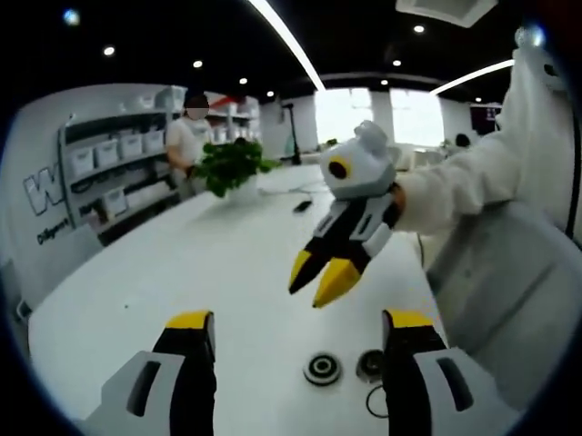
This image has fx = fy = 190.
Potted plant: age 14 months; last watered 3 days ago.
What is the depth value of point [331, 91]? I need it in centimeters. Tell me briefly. It's about 396.9 centimetres away.
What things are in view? Table, plant, grippers, shelves, bins, round parts, person
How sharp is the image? Somewhat soft and blurry
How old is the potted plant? The potted plant is 14 months old.
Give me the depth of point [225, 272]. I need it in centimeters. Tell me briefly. It's 38.5 centimetres away.
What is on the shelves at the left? There are white bins on the shelves at the left.
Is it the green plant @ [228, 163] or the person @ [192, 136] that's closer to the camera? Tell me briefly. Should be the green plant.
